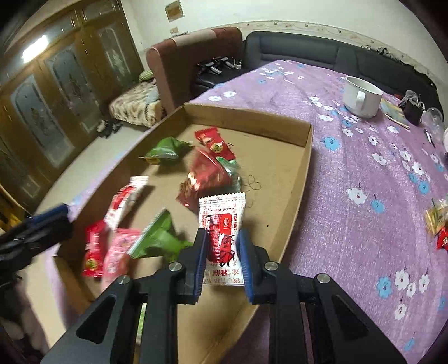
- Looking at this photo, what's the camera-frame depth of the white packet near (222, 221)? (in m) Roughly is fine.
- 0.13 metres
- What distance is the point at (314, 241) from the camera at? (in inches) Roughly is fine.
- 5 inches
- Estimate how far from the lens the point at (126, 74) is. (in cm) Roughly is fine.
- 218 centimetres
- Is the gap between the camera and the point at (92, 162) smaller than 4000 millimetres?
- yes
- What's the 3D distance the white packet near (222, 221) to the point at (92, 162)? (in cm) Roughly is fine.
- 239 centimetres
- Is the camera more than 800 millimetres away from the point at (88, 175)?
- yes
